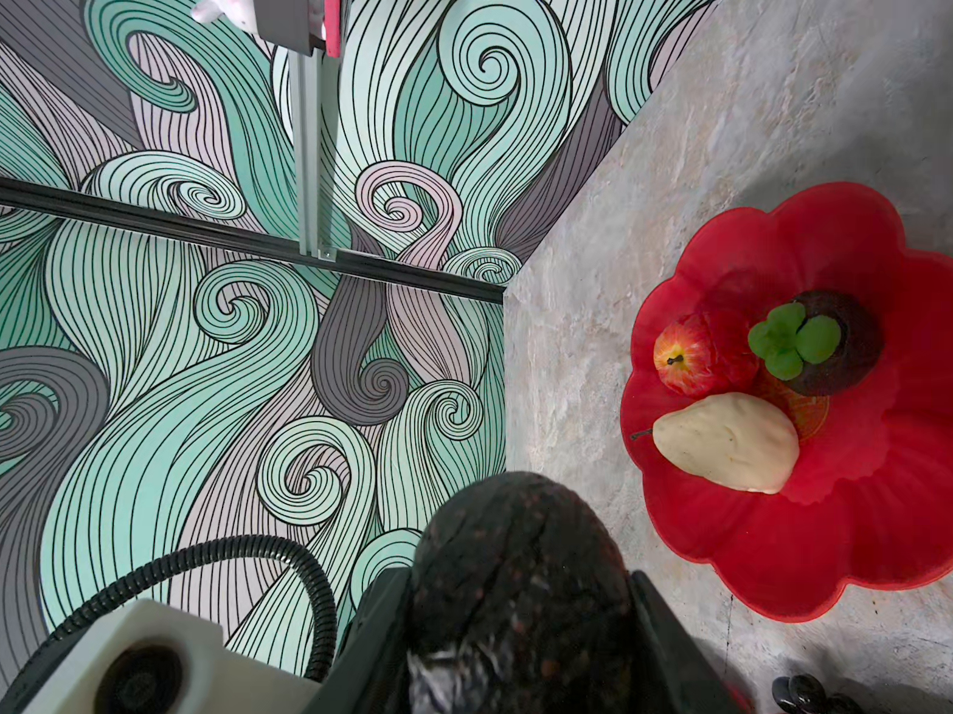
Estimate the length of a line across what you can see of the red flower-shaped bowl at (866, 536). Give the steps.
Real size ≈ 21.8 cm
Edge pixels: (701, 564), (938, 254)
Size in the image = √((938 − 701)² + (564 − 254)²) = 390 px
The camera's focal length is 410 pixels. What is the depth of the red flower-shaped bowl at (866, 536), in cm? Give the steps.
Distance from the camera = focal length × real size ÷ size in the image = 410 × 21.8 ÷ 390 = 22.9 cm
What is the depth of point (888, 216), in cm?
21.3
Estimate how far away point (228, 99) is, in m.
0.525
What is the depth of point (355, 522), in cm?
69.0
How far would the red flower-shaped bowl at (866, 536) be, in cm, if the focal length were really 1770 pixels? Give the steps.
Distance from the camera = focal length × real size ÷ size in the image = 1770 × 21.8 ÷ 390 = 98.9 cm
